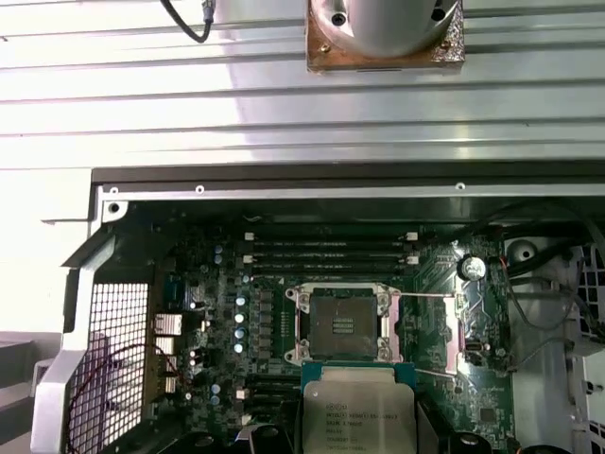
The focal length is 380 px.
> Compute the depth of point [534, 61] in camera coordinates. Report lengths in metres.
0.362 metres
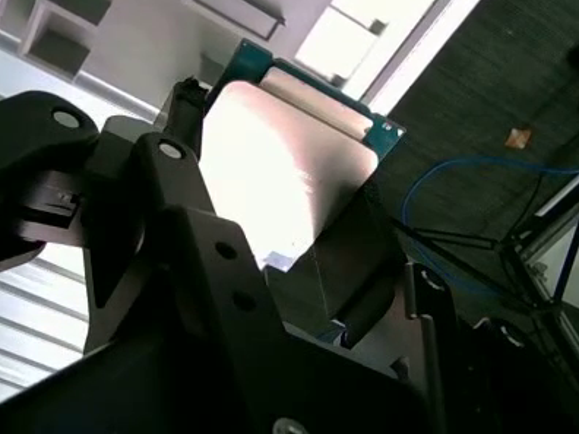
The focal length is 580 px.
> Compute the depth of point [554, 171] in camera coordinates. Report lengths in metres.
1.383 metres
